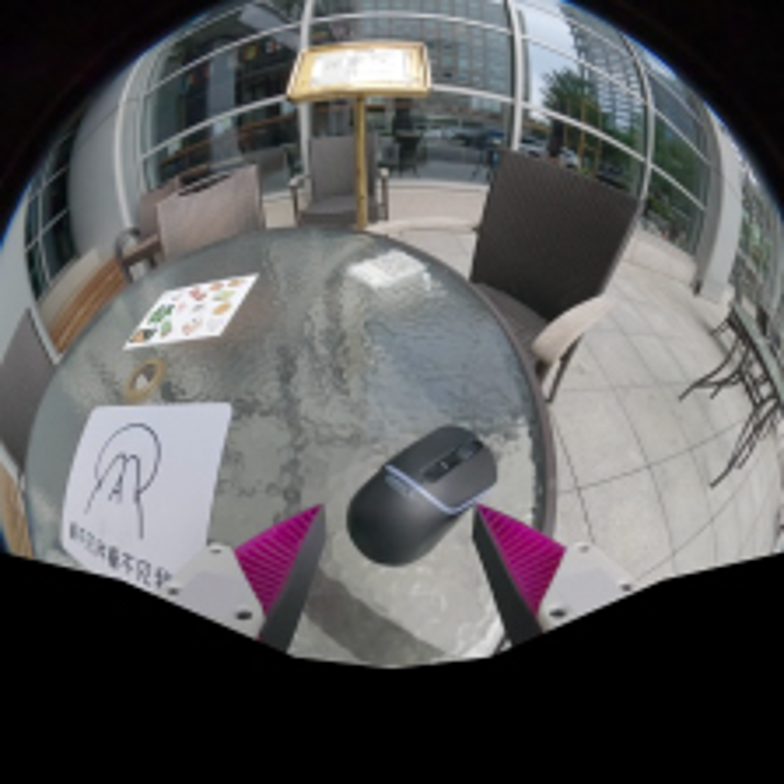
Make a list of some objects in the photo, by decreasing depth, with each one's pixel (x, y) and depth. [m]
1. dark wicker chair: [334, 190]; 1.948 m
2. dark wicker chair: [204, 211]; 0.935 m
3. dark wicker chair: [551, 239]; 0.769 m
4. sticker sheet: [201, 309]; 0.377 m
5. tape roll: [155, 372]; 0.296 m
6. black computer mouse: [421, 491]; 0.175 m

